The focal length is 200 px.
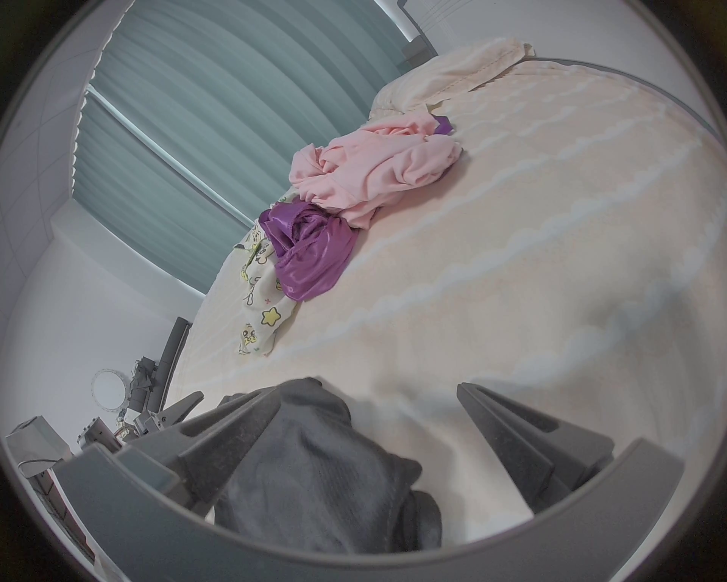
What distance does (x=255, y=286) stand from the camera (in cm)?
24.2

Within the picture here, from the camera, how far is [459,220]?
6.13 inches

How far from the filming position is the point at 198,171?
1122 mm

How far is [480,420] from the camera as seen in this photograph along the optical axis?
68 millimetres

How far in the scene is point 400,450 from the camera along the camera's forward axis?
0.096 meters

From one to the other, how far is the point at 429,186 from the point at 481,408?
22.5cm

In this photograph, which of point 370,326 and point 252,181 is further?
point 252,181

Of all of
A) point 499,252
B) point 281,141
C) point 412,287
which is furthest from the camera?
point 281,141

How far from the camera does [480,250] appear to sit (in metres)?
0.130

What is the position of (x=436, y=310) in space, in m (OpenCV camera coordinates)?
(0.051, 0.013, 0.131)

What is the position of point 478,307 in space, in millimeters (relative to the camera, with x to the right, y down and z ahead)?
(72, 10, 112)

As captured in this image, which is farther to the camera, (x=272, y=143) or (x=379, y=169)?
(x=272, y=143)

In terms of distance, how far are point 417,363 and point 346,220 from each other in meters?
0.181

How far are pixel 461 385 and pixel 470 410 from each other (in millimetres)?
15

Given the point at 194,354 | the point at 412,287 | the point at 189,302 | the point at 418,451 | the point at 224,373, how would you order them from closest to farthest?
the point at 418,451 → the point at 412,287 → the point at 224,373 → the point at 194,354 → the point at 189,302

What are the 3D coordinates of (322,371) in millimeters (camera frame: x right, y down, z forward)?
(-37, 72, 168)

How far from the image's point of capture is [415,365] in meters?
0.120

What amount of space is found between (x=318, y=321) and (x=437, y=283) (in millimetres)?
130

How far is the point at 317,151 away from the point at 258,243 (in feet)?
0.566

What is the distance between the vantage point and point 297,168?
24.6 cm

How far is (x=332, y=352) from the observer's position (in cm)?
17.2

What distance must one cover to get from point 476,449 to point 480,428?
2.2 centimetres

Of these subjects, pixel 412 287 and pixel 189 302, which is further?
pixel 189 302
